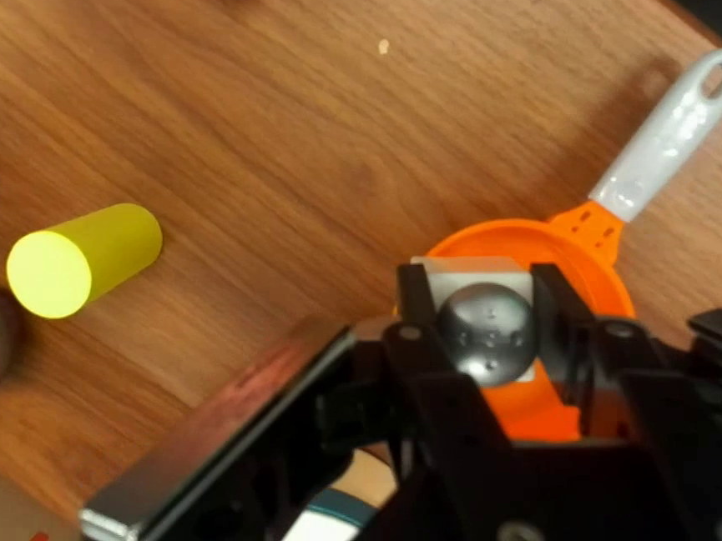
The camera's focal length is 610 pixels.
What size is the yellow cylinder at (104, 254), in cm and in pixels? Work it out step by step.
Real size ≈ 6.2 cm
Endpoints: (10, 287), (161, 236)
Size in the image = √((161 - 10)² + (287 - 236)²) = 159 px
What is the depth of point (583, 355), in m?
0.12
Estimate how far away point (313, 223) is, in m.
0.26
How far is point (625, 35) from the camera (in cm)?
22.9
